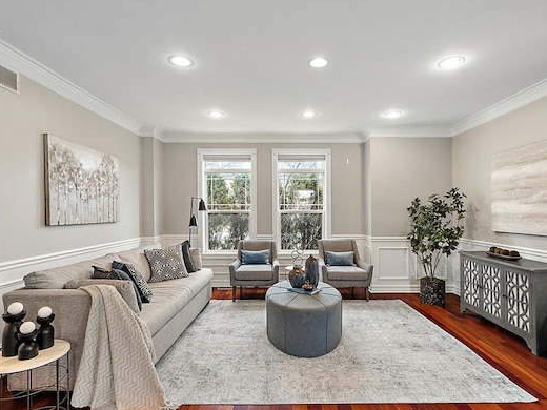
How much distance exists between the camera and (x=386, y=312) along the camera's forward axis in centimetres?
415

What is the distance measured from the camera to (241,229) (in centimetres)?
567

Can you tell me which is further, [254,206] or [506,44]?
[254,206]

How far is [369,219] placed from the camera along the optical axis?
5.29 meters

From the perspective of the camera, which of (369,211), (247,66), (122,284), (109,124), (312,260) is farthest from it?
(369,211)

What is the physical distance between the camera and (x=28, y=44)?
2.41 meters

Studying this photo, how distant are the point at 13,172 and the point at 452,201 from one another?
213 inches

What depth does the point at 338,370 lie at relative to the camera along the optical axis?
104 inches

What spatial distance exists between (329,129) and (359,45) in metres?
2.71

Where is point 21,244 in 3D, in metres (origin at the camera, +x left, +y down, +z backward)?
(2.21, 0.35, -2.63)

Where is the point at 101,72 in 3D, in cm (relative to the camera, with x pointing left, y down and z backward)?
(163, -126, -291)

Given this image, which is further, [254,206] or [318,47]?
[254,206]

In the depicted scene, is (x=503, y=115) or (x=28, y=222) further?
(x=503, y=115)

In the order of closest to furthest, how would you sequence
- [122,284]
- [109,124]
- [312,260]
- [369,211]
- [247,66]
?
[122,284] → [247,66] → [312,260] → [109,124] → [369,211]

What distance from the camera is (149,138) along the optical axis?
16.6 ft

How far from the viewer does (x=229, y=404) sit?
2183mm

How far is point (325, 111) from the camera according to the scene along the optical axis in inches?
168

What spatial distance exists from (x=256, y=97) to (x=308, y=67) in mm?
908

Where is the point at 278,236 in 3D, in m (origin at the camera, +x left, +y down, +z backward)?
(-0.08, 0.56, -5.63)

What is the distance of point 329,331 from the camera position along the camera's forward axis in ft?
9.65

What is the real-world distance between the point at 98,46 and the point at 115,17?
19.7 inches

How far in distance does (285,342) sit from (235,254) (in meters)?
2.73

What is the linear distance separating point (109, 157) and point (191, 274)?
6.13ft
